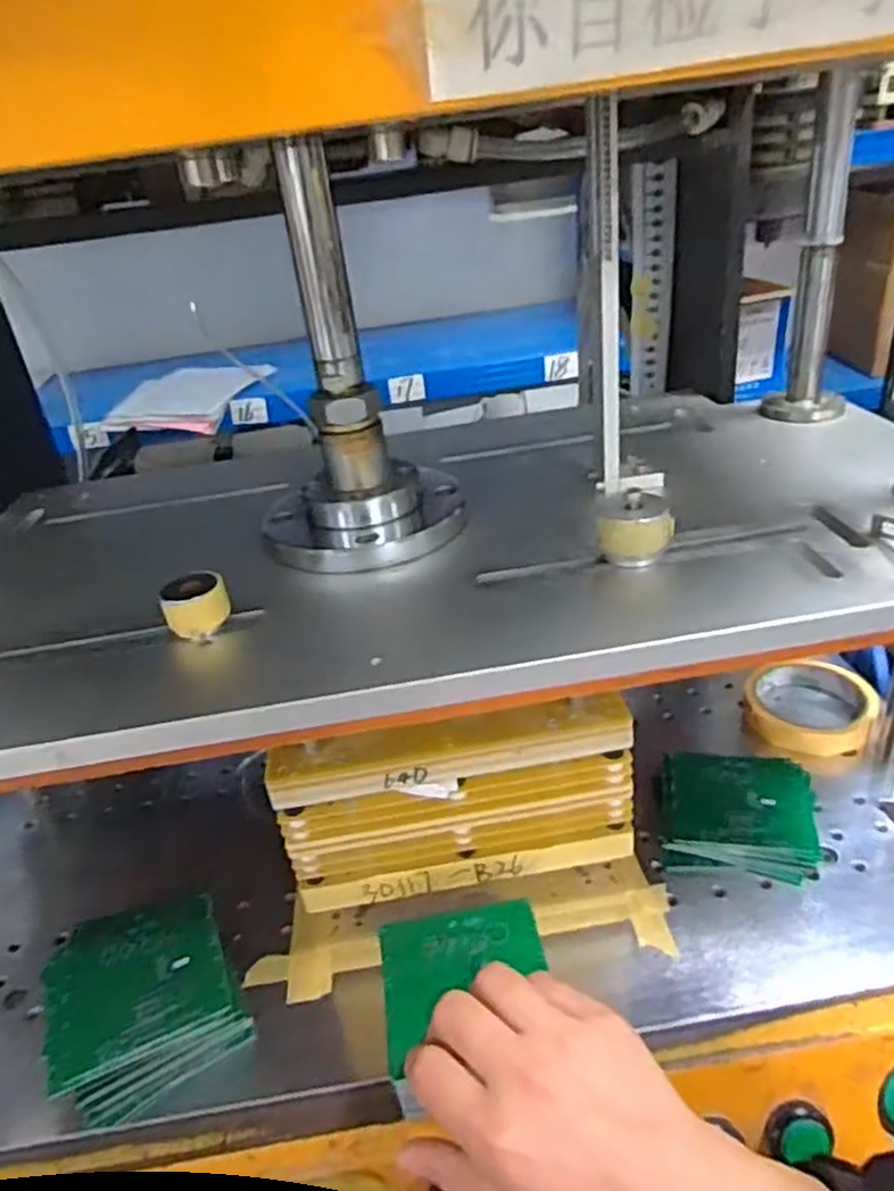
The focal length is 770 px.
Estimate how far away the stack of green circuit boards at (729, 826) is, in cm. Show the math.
Endpoints: (658, 821), (816, 821)
Physical span ≈ 10.5 cm
Span in the image = 816 - 658 = 158 px
Depth = focal length · physical span / span in the image = 770 · 10.5 / 158 = 51.2 cm
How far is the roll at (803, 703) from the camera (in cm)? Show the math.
Endpoints: (744, 708), (881, 708)
Physical span ≈ 10.6 cm
Span in the image = 881 - 744 = 137 px
Depth = focal length · physical span / span in the image = 770 · 10.6 / 137 = 59.6 cm
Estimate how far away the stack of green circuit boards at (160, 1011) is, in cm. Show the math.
Endpoints: (47, 1095), (253, 1020)
Physical span ≈ 12.2 cm
Span in the image = √((253 - 47)² + (1095 - 1020)²) = 219 px
Depth = focal length · physical span / span in the image = 770 · 12.2 / 219 = 42.9 cm
